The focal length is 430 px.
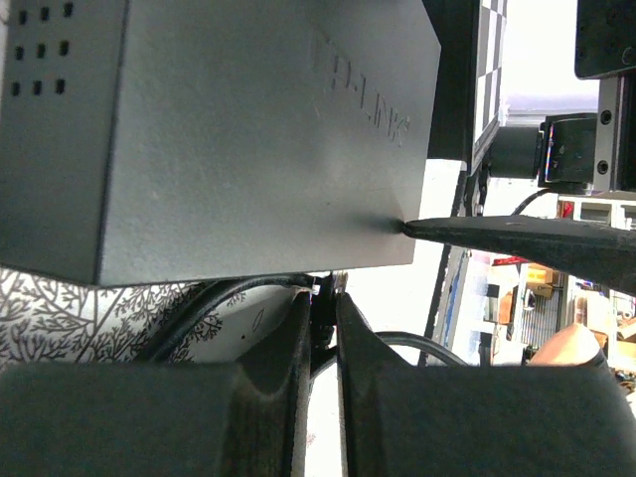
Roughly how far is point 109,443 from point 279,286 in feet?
0.355

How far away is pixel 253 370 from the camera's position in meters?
0.081

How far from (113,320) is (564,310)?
407.1cm

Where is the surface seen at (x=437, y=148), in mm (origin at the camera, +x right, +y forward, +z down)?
(69, 245, -52)

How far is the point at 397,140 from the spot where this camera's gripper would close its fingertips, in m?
0.061

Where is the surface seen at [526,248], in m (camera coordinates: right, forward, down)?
(0.071, 0.142, 0.004)

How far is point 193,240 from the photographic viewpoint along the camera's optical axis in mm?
65

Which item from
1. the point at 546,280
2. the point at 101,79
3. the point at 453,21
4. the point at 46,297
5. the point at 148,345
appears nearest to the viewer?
the point at 101,79

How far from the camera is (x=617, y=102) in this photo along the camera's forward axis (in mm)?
162

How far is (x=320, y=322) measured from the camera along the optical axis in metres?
0.139

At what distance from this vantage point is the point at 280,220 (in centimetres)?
8.7

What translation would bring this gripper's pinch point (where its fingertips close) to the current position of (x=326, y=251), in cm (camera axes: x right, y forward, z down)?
(0.0, -3.8, -1.7)

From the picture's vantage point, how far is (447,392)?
0.106ft

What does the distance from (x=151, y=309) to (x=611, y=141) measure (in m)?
0.178

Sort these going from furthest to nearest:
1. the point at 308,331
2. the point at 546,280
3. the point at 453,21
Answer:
the point at 546,280
the point at 453,21
the point at 308,331

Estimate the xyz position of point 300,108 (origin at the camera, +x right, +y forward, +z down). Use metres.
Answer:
(-0.004, 0.089, -0.027)

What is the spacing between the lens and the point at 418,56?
16.5 centimetres

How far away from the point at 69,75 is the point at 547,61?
85.4cm

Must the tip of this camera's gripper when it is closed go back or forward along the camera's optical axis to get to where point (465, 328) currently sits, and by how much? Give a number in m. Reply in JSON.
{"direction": "forward", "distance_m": 0.470}

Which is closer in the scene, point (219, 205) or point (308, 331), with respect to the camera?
point (219, 205)

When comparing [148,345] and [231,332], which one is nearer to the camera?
[148,345]

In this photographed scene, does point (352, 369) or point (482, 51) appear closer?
point (352, 369)

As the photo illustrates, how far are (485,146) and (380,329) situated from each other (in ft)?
0.496

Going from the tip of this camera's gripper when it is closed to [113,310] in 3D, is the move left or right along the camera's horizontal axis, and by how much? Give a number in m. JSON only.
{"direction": "left", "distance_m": 0.042}

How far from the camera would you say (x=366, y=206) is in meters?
0.132

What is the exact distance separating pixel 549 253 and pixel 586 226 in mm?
25

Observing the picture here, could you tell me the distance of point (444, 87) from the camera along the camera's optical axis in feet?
0.754
